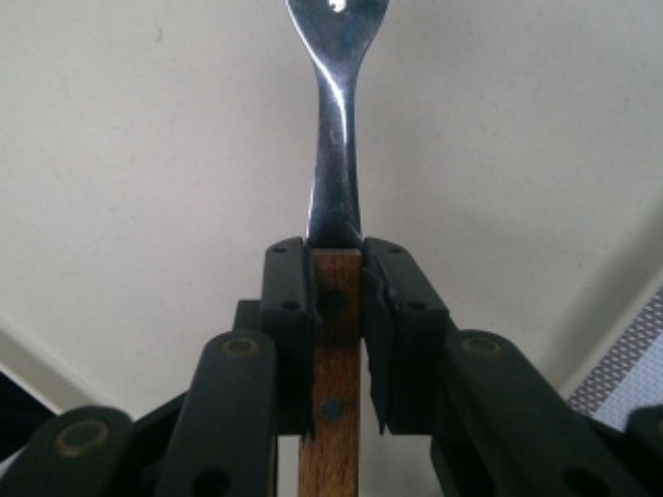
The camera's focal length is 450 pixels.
(1) what depth is the surface at x=587, y=313 at
Solution: about 13.8 centimeters
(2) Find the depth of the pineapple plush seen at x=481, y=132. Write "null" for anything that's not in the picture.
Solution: null
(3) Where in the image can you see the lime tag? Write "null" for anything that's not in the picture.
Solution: null
(4) cream tray visible? Return a boolean.
Solution: true
(5) What's the z-distance of the surface at x=581, y=129 from the camera?
Solution: about 13.2 centimeters
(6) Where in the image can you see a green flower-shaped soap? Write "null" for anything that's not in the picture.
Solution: null
